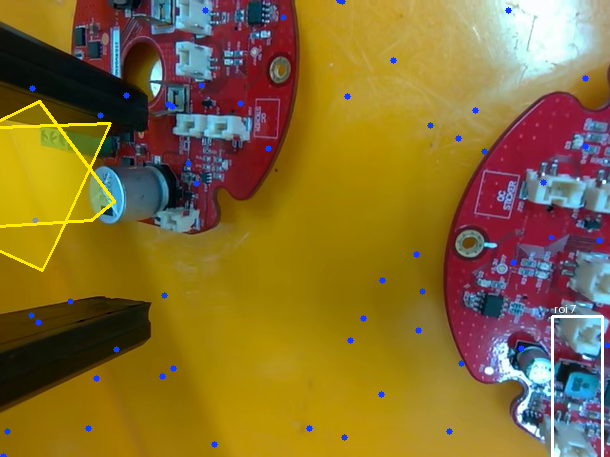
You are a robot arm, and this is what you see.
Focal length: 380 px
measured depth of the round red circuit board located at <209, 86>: 10.3 centimeters
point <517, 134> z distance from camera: 7.5 centimeters
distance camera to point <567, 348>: 8.2 centimeters
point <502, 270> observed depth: 8.1 centimeters
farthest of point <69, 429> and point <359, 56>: point <69, 429>
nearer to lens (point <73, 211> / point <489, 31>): point <489, 31>
